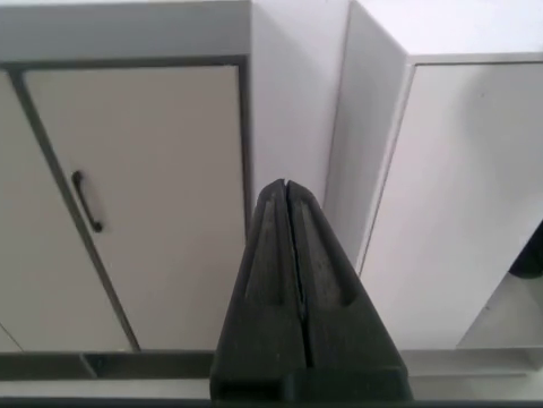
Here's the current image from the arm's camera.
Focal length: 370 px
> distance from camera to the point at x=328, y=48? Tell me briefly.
Close to 24.3 in.
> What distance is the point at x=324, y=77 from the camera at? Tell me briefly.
25.5 in from the camera.
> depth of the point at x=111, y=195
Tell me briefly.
I'd say 18.6 in.
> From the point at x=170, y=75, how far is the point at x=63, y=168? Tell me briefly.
That's roughly 7.3 in.
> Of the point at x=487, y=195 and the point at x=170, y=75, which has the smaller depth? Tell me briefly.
The closer one is the point at x=170, y=75.
